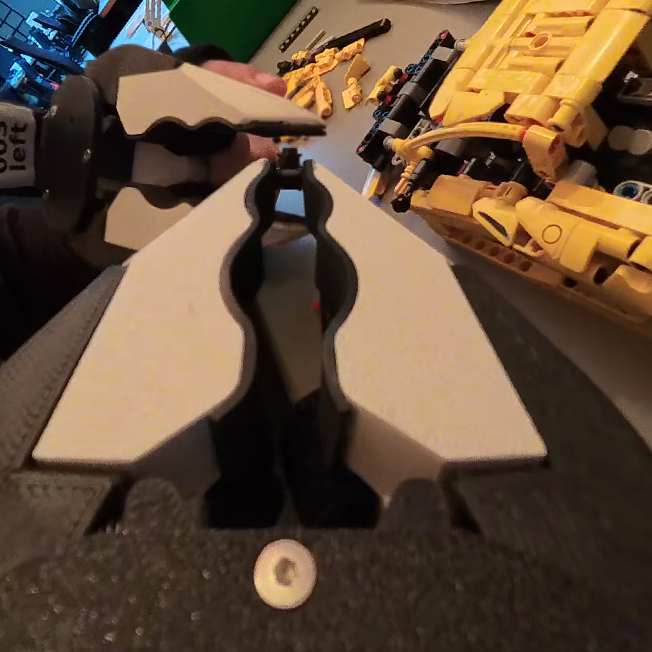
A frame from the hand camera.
Operator: For the spot at pixel [322, 324] and the spot at pixel [436, 294], which is farther from the camera?
(A) the spot at pixel [436, 294] (B) the spot at pixel [322, 324]
Robot: (B) the spot at pixel [322, 324]
Operator: From where this photo was taken, how far away is the spot at pixel [500, 64]?
(A) 61mm (B) 37mm (C) 165mm (D) 100mm
Robot: (C) 165mm
Operator: Is the spot at pixel [313, 67] more distant from the camera than 700mm?
(A) Yes (B) No
Robot: (B) No
Operator: the depth at the spot at pixel [224, 264]?
(A) 173mm (B) 320mm (C) 50mm (D) 93mm
Robot: (D) 93mm
Operator: The spot at pixel [185, 420] — depth?
(A) 144mm (B) 71mm
Robot: (B) 71mm
Operator: depth of the spot at pixel [183, 359]
(A) 78mm (B) 172mm (C) 379mm
Robot: (A) 78mm
Operator: What's the straight distance from the spot at pixel [436, 294] over to the spot at pixel [224, 264]?
(A) 25mm (B) 38mm
Robot: (B) 38mm
Operator: Not the pixel distance, the real one: how far is the spot at pixel [183, 359] from the spot at pixel [322, 324]?
(A) 94mm (B) 890mm (C) 421mm (D) 199mm
Robot: (D) 199mm
